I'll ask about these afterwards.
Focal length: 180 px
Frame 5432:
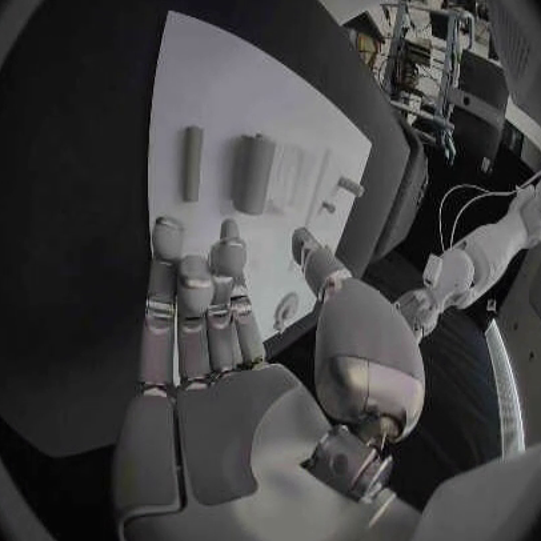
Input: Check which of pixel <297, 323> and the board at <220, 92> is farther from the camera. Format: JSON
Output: {"estimate": "pixel <297, 323>"}
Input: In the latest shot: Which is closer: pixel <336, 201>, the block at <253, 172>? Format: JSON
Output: {"estimate": "block at <253, 172>"}
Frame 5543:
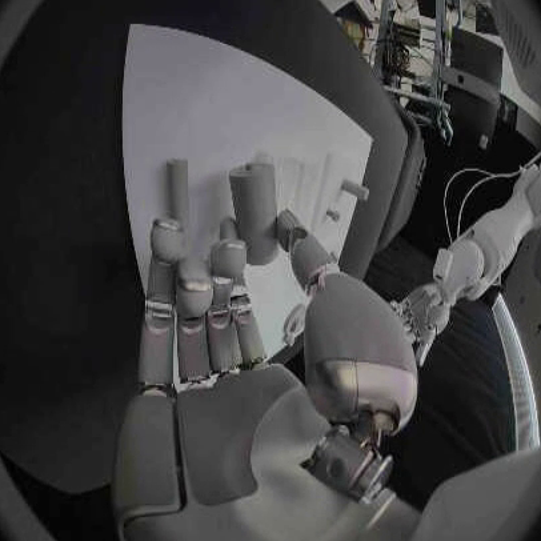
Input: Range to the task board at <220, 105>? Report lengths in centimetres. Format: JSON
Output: {"estimate_cm": 11.0}
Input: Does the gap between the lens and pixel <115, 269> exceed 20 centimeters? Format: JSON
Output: {"estimate": false}
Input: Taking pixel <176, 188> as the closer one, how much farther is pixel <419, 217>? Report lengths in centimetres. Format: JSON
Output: {"estimate_cm": 235.4}
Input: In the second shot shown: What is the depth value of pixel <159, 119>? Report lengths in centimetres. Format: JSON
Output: {"estimate_cm": 8.7}
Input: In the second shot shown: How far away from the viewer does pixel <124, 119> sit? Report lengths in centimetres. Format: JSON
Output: {"estimate_cm": 7.3}
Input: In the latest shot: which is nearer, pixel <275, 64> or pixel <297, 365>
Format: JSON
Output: {"estimate": "pixel <275, 64>"}
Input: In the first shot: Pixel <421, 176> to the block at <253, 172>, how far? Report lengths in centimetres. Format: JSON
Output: {"estimate_cm": 157.9}
